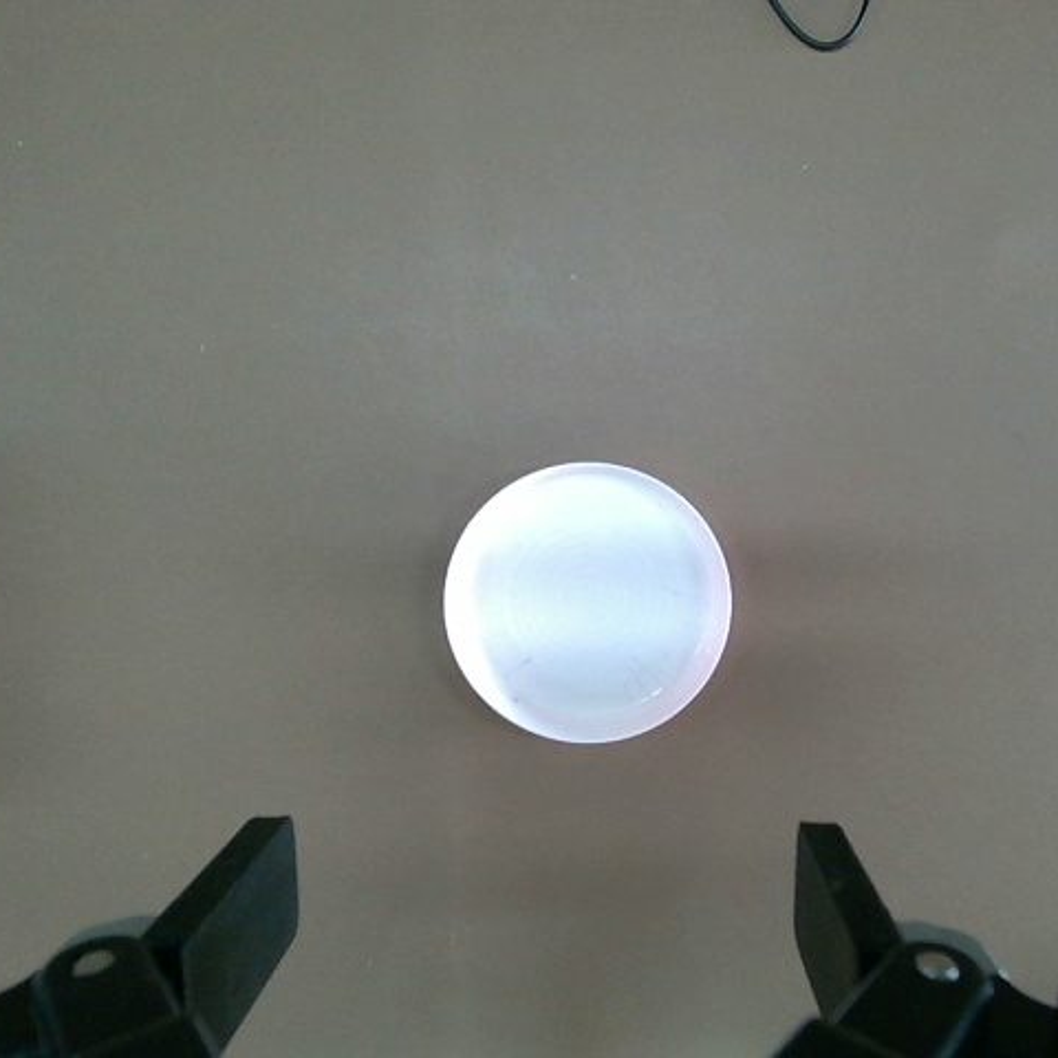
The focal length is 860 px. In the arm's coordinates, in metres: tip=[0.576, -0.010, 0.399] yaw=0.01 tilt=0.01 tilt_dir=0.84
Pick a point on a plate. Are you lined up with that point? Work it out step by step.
Plate: at (589, 596)
Spot straight below the gripper: (584, 559)
Error right in the image ≈ 0.003 m
Error up in the image ≈ -0.024 m
Image right, in the arm's axes = (cos(yaw), sin(yaw)) = (cos(0.01), sin(0.01)) = (1.000, 0.010)
Image up, in the arm's axes = (-sin(yaw), cos(yaw)) = (-0.010, 1.000)
Move = error right * image right + error up * image up = 0.003 * (1.000, 0.010) + (-0.024) * (-0.010, 1.000) = (0.003, -0.024) m
Goal = tip + move = (0.576, -0.010) + (0.003, -0.024) = (0.579, -0.034) m
Distance to move = sqrt(0.003^2 + (-0.024)^2) = 0.024 m
Lined up (within 0.02 m)? 0.024 >= 0.02, so no
